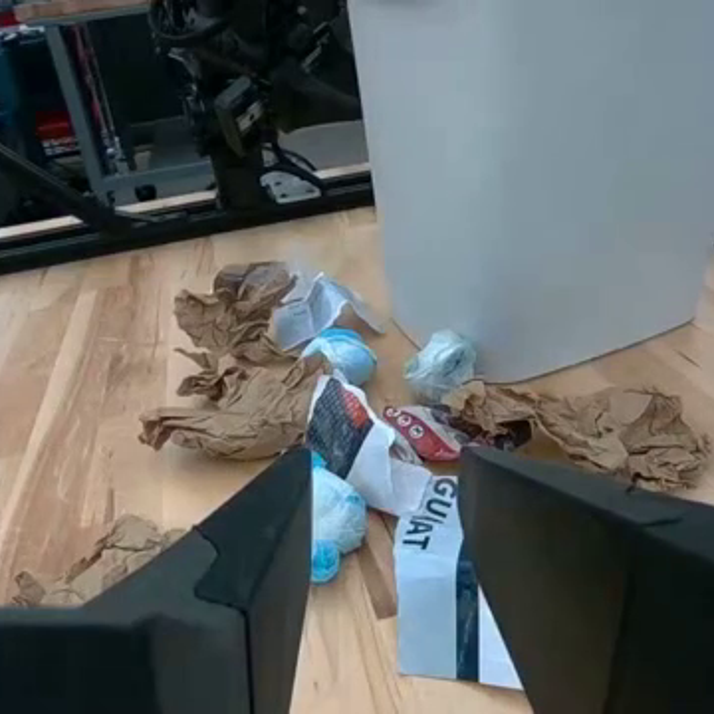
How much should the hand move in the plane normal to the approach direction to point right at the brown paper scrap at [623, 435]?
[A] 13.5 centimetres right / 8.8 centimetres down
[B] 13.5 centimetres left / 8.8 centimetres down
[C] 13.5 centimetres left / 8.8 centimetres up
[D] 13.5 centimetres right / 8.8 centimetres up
A
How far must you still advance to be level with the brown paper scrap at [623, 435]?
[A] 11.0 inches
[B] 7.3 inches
B
